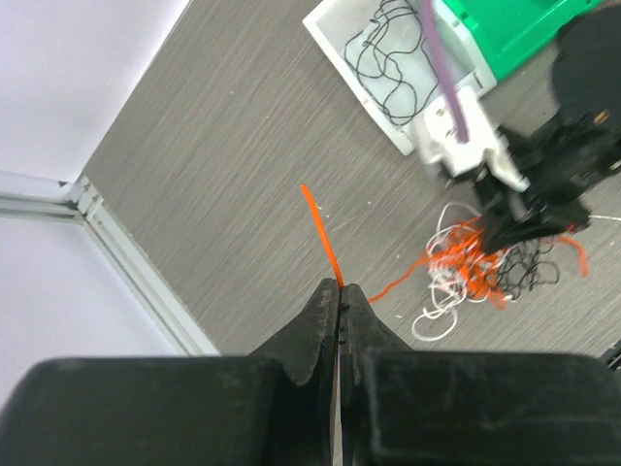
Prompt: Does the point at <618, 281> sit beyond the 0.2 meters mark from the camera? Yes or no?
Response: yes

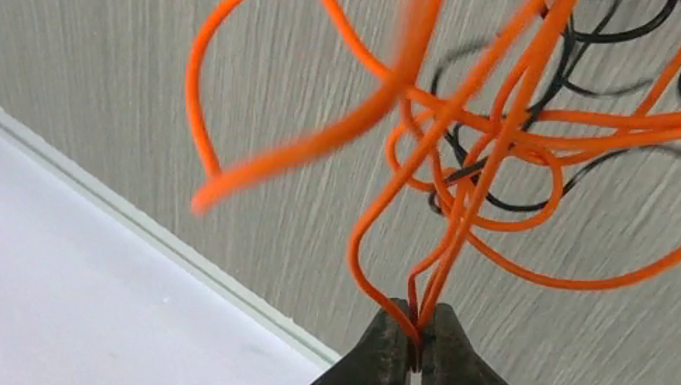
Prompt: Does the point at <87, 208> sit beyond the 1.1 meters mark from the camera? Yes or no?
Response: no

